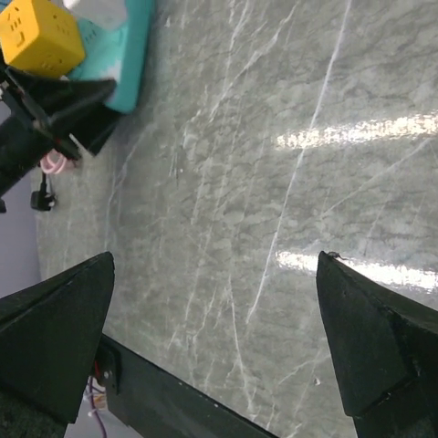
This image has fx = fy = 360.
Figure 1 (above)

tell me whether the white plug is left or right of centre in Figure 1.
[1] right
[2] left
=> 2
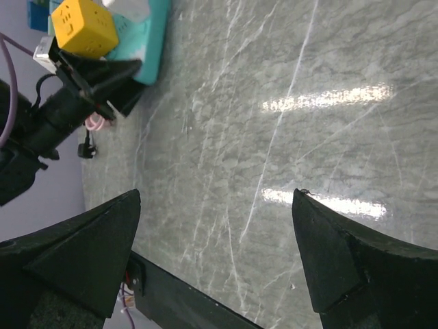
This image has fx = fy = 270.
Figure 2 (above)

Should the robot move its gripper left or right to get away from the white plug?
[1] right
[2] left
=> 1
